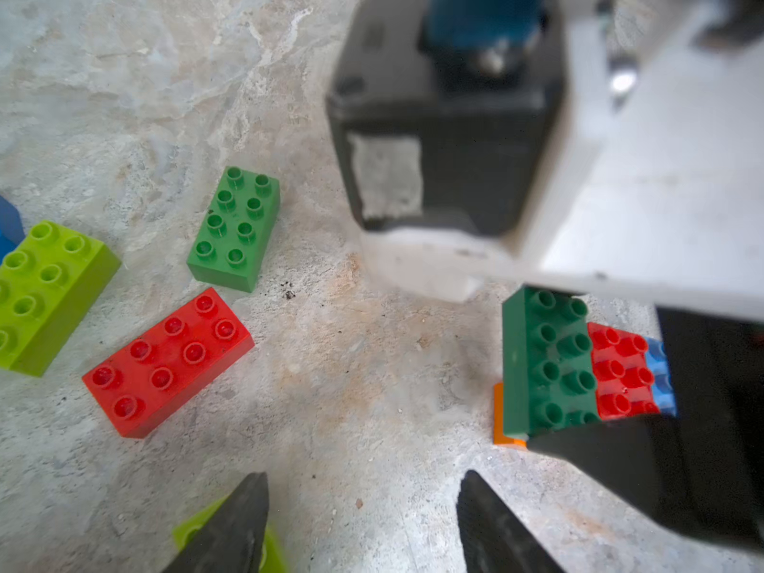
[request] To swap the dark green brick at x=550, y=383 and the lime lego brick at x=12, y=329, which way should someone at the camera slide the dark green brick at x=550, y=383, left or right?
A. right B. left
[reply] B.
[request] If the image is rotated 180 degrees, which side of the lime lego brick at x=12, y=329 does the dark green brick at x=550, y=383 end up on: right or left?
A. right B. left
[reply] B.
